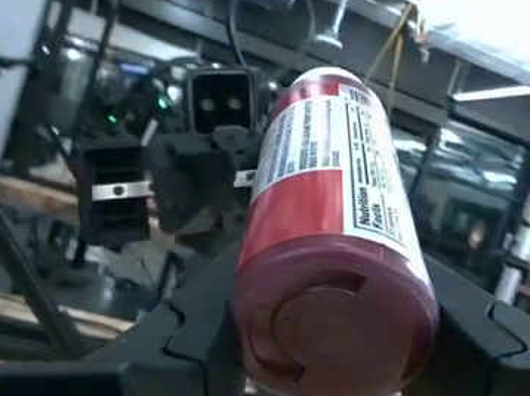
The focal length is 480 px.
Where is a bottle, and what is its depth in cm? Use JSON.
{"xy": [324, 254], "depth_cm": 7.1}
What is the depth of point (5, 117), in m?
3.21
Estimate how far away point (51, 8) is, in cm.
353.5
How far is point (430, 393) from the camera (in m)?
0.08
